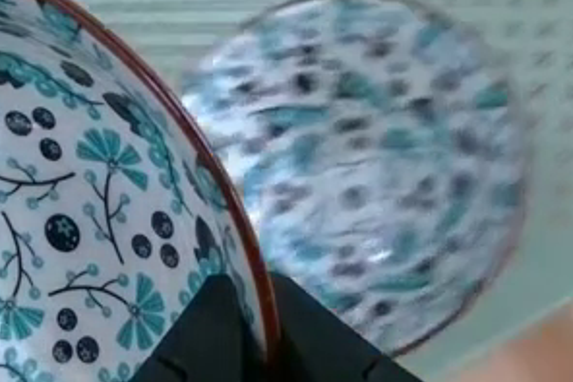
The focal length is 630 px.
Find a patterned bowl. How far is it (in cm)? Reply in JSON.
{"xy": [347, 101], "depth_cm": 25.3}
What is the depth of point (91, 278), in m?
0.147
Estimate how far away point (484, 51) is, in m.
0.229
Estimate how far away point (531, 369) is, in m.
0.336
